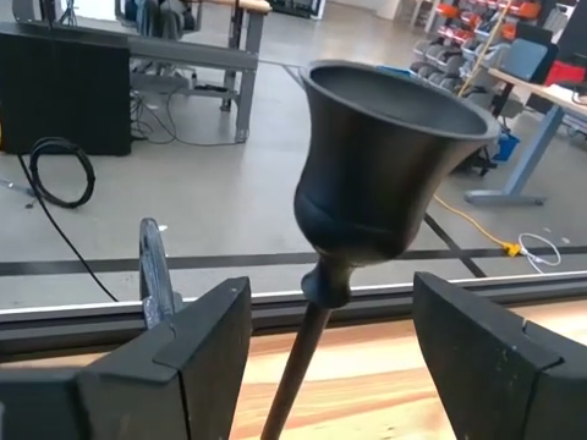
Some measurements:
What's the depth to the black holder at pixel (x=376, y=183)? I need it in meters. Roughly 0.063 meters.
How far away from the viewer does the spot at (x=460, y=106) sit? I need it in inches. Roughly 2.8 inches.
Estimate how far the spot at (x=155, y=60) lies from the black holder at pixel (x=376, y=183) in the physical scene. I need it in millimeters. Roughly 2349 millimeters.
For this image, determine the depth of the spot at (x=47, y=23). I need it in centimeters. Roughly 193.2 centimeters.
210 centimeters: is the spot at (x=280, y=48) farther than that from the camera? Yes.
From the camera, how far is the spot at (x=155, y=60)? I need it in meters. Roughly 2.123 meters.
